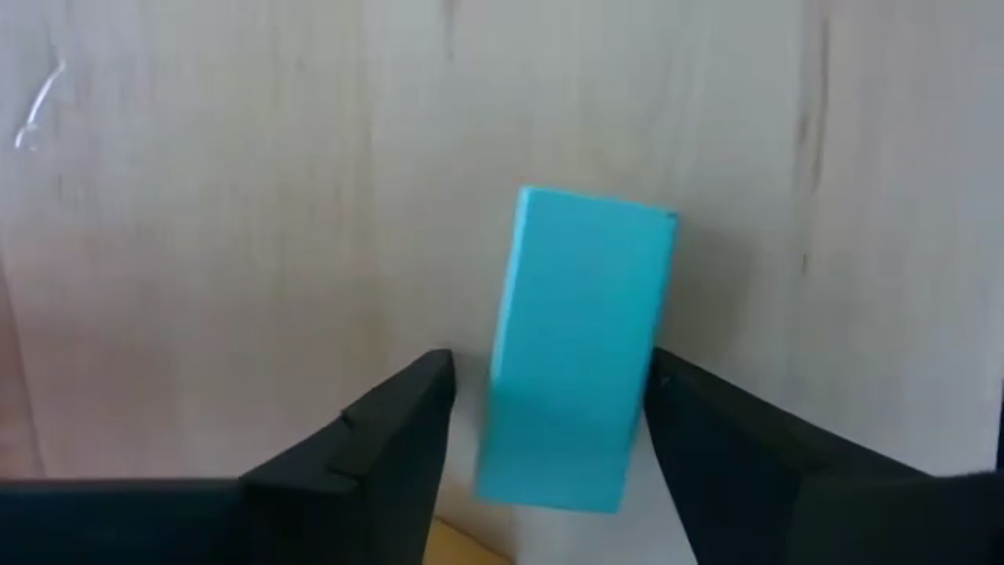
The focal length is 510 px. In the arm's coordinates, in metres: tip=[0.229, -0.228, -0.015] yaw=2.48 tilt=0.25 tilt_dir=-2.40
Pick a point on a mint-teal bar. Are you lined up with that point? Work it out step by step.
Mint-teal bar: at (587, 277)
Going straight down, the gripper lands at: (553, 375)
Gap right in the picture ≈ 0.004 m
Gap up in the picture ≈ 0.023 m
Picture right, in the arm's axes = (cos(yaw), sin(yaw)) = (cos(2.48), sin(2.48)) = (-0.789, 0.614)
Picture up, in the arm's axes = (-sin(yaw), cos(yaw)) = (-0.614, -0.789)
Move = gap right * picture right + gap up * picture up = 0.004 * (-0.789, 0.614) + 0.023 * (-0.614, -0.789) = (-0.017, -0.016) m
New position = tip + move = (0.229, -0.228) + (-0.017, -0.016) = (0.212, -0.244) m
Length of the move = sqrt((-0.017)^2 + (-0.016)^2) = 0.023 m
Lined up (within 0.02 m)? 0.023 >= 0.02, so no
